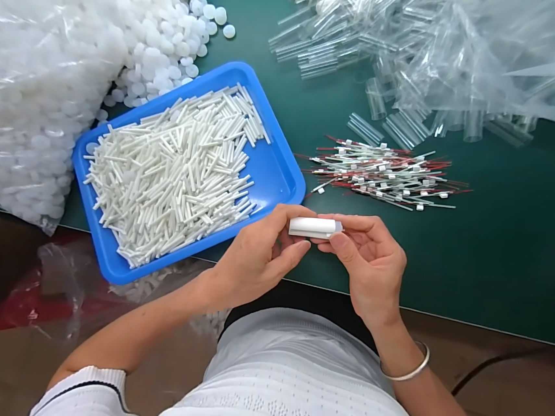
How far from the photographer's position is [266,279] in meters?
0.252

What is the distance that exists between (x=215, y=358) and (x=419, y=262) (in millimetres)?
457

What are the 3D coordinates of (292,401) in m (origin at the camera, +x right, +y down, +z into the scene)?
(0.015, 0.186, 0.236)

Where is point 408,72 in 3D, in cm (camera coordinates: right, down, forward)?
(18.8, -19.5, 35.4)

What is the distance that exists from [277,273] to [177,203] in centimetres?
19.9

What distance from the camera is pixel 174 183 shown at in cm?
37.1

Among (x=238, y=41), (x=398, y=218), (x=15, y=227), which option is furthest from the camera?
(x=15, y=227)

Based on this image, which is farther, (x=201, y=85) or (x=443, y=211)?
(x=443, y=211)

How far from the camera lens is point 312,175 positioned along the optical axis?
0.376m

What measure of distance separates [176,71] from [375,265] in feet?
1.448

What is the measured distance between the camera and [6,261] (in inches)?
25.59

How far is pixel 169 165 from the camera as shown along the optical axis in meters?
0.379

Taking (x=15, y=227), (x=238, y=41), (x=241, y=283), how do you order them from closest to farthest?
(x=241, y=283)
(x=238, y=41)
(x=15, y=227)

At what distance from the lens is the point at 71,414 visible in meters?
0.218

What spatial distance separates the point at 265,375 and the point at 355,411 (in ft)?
0.304

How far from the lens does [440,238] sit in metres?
0.498

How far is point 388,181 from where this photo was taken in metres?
0.348

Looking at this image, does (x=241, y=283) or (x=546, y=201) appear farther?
(x=546, y=201)

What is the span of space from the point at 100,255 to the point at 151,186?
128mm

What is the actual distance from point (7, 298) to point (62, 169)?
0.578 m

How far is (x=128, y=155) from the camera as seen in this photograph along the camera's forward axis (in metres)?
0.385

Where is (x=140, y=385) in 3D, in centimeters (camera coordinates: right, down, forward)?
(-32.6, 42.1, 58.3)

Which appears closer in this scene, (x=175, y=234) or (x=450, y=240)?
(x=175, y=234)
